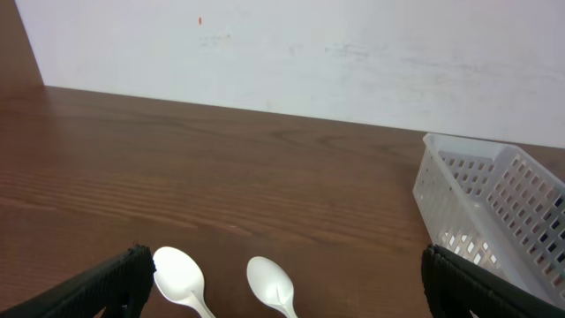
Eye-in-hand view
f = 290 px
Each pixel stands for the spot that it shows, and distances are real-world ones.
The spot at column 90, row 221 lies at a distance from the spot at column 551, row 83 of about 79 centimeters.
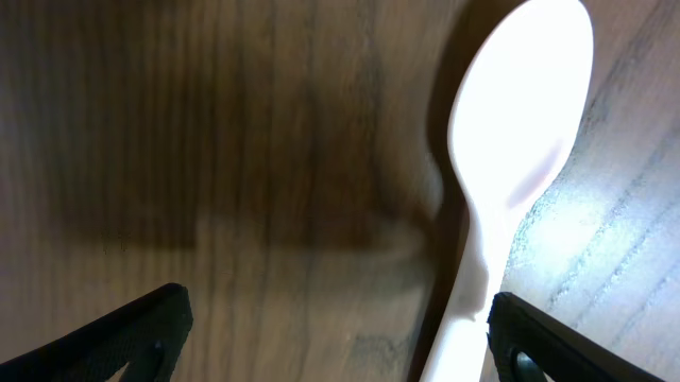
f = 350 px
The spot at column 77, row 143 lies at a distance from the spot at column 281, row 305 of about 8 centimeters.
